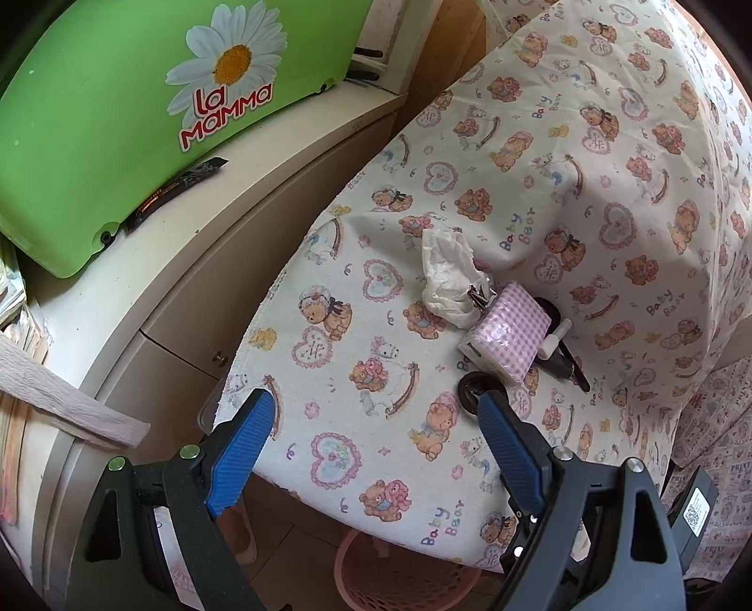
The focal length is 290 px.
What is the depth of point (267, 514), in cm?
46.0
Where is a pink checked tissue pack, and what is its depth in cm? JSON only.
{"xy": [510, 336], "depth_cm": 19.3}
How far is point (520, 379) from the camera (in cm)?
18.5
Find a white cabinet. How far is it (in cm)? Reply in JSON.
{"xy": [165, 282], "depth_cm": 17.1}
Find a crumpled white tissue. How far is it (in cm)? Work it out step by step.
Position in the image: (447, 278)
Opposite edges: (421, 293), (474, 263)
Size in pixels = sqrt((474 - 421)^2 + (293 - 263)^2) = 61 px
Physical size: about 4.6 cm
Distance from the camera = focal length * physical size / size in pixels = 290 * 4.6 / 61 = 21.9 cm
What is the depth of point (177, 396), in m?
0.279
